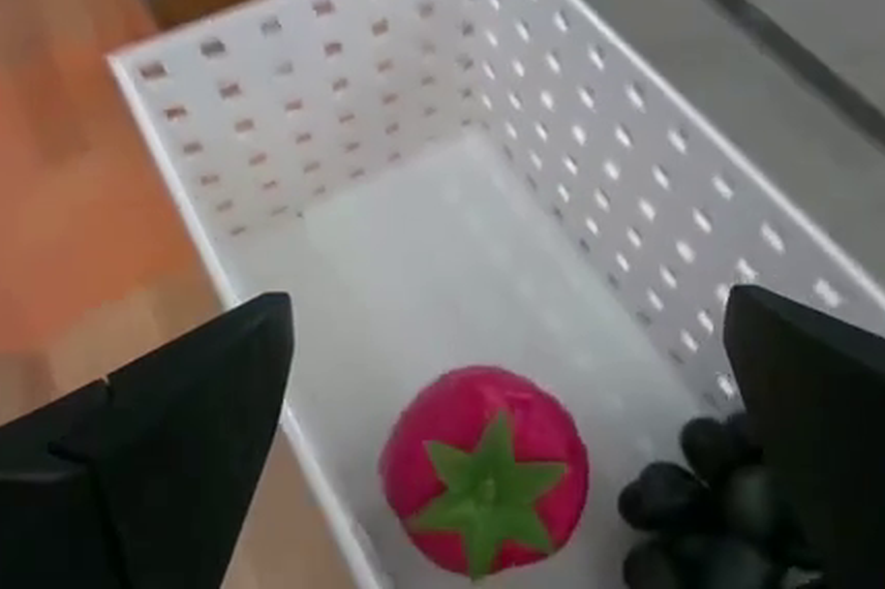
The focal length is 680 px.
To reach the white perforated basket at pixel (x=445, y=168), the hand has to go left.
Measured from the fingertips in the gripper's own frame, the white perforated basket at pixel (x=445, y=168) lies 1.9 centimeters left, 4.0 centimeters down and 21.7 centimeters forward.
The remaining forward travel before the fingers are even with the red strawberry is 5.5 centimeters.
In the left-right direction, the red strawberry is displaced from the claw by 0.4 centimeters left.
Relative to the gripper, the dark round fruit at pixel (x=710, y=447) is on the right.
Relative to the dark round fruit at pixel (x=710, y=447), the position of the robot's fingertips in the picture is higher.
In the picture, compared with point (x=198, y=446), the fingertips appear higher.
